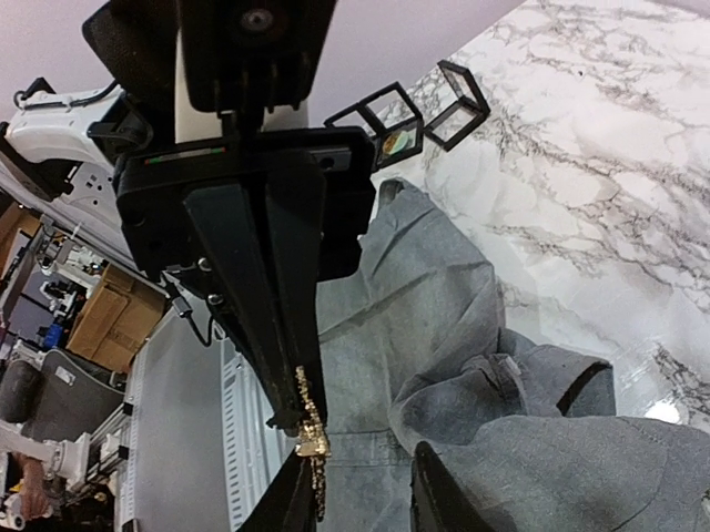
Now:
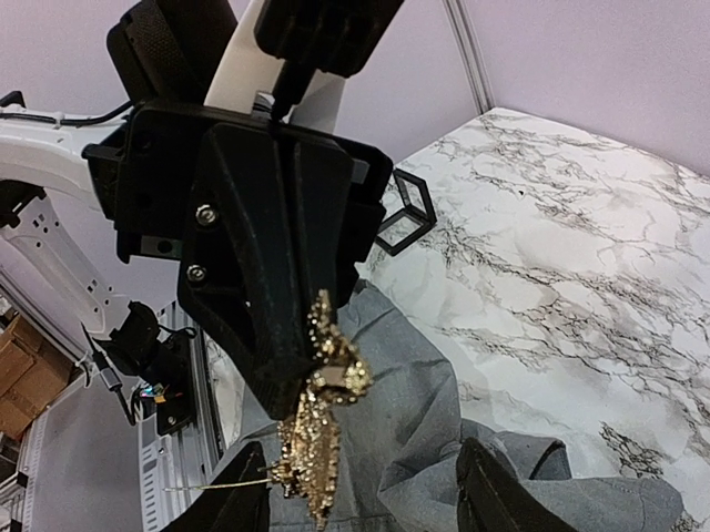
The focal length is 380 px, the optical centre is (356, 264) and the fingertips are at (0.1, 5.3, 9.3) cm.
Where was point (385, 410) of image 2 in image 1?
[423, 318]
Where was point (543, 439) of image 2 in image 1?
[583, 358]
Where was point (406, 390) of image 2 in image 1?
[442, 297]
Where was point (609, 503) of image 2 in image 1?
[623, 456]
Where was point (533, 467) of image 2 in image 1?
[564, 390]
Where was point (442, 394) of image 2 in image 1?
[477, 300]
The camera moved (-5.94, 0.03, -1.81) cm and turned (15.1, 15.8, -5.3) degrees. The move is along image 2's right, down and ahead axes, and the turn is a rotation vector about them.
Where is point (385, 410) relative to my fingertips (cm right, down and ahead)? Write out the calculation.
In image 1: (423, 318)
Lens distortion: small
Corrected for the turn = (423, 318) rotated by (-15.1, -15.8, 5.3) degrees = (307, 428)
Parallax in x = 307 - 385 = -78 px
Pixels from centre = 307 - 356 = -49 px
Depth = (focal length * move right - pixels from centre * move ahead) / parallax = (380 * (-5.94) - (-49) * (-1.81)) / (-78) = (-2257.2 - 88.69) / (-78) = -2345.89 / (-78) = 30.1 cm
Right of the camera: about 2.4 cm
Down from the camera: about 12.2 cm
From the fingertips = (right, down, depth) - fingertips = (2.4, 12.2, 30.1) - (0.1, 5.3, 9.3) = (2.3, 6.9, 20.8) cm
Is that point where the fingertips would close? no
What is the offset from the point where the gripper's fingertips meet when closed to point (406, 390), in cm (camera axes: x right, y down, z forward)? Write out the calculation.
In image 1: (442, 297)
Lens distortion: small
Corrected for the turn = (442, 297) rotated by (-15.1, -15.8, 5.3) degrees = (329, 405)
Parallax in x = 329 - 406 = -77 px
Pixels from centre = 329 - 356 = -27 px
Depth = (focal length * move right - pixels from centre * move ahead) / parallax = (380 * (-5.94) - (-27) * (-1.81)) / (-77) = (-2257.2 - 48.87) / (-77) = -2306.07 / (-77) = 29.9 cm
Right of the camera: about 4.1 cm
Down from the camera: about 10.4 cm
From the fingertips = (right, down, depth) - fingertips = (4.1, 10.4, 29.9) - (0.1, 5.3, 9.3) = (4.0, 5.1, 20.6) cm
Is that point where the fingertips would close? no
